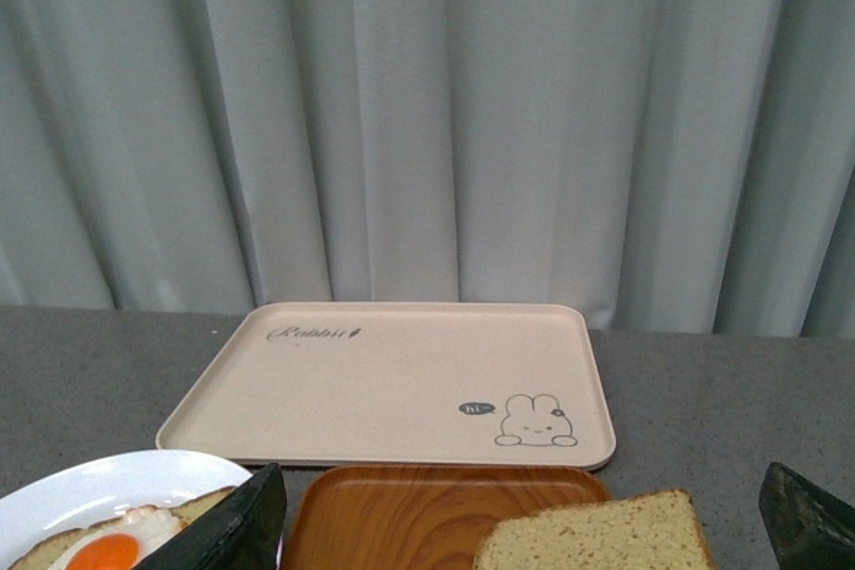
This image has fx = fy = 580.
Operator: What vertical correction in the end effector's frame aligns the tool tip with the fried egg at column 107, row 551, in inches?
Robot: You'd move 7.5 in down.
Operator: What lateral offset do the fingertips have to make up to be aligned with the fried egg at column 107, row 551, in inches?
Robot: Should be 8.3 in to the left.
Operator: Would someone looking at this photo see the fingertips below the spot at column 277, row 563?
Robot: No.
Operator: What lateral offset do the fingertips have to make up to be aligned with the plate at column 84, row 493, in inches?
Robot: Should be 11.0 in to the left.
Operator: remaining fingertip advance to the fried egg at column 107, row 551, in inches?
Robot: It's 5.7 in.
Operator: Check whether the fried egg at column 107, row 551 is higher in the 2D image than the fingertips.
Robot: No.
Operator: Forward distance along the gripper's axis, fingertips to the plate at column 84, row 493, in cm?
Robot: I'd say 22.5 cm.
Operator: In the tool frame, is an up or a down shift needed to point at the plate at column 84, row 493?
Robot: Shift down.
